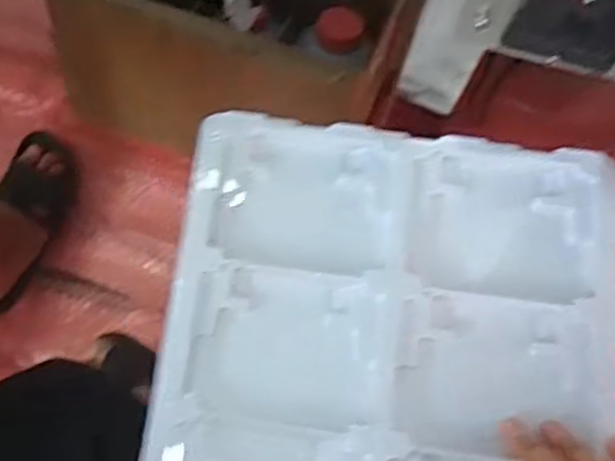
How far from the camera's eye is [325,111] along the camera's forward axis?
32.97 inches

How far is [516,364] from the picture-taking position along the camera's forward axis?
51.5 cm

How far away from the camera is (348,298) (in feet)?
1.70

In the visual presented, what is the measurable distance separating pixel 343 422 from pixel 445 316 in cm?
9.7

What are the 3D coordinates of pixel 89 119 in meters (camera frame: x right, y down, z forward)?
(-0.289, -0.149, 0.993)

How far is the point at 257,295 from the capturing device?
1.668 ft

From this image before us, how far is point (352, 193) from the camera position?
54.9cm

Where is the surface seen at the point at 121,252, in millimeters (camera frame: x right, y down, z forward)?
(-250, 30, 1004)

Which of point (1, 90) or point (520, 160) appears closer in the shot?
point (520, 160)

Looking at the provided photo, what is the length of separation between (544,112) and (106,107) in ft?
1.90

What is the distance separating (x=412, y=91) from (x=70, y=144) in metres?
0.64

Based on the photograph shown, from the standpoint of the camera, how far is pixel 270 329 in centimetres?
50.1

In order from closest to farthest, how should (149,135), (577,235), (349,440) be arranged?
(349,440) → (577,235) → (149,135)

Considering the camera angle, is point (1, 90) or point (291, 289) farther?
point (1, 90)

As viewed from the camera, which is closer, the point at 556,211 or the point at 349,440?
the point at 349,440

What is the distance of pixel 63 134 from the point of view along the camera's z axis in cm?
106.3

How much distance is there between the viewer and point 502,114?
1.09m

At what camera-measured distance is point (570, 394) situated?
1.651 feet

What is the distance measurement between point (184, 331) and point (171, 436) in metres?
0.07

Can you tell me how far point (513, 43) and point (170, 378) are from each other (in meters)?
0.28

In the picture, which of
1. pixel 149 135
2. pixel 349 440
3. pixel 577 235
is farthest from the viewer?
pixel 149 135

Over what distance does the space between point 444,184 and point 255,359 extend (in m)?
0.18

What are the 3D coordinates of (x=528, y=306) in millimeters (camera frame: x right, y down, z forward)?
(139, 49, 524)
